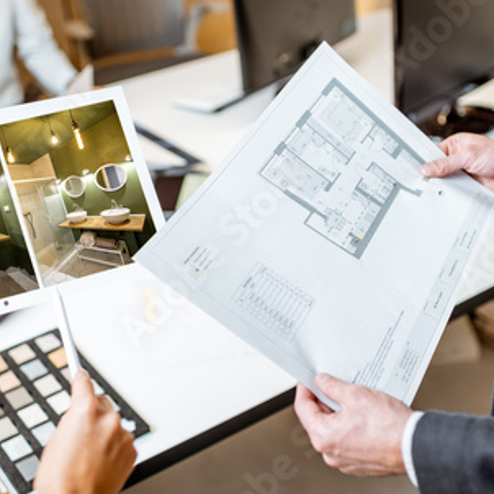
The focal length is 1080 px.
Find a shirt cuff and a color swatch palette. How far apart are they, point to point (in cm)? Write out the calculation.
Shirt cuff: pixel (409, 445), depth ≈ 108.0 cm
Color swatch palette: pixel (25, 403), depth ≈ 136.0 cm
Gap across the image ≈ 44.0 cm
Depth gap = 136.0 − 108.0 = 28.0 cm
Distance = √(gap across the image² + depth gap²) = √(44.0² + 28.0²) = 52.2 cm
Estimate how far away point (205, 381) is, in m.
1.379
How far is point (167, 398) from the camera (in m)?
1.355
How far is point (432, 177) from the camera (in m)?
1.302
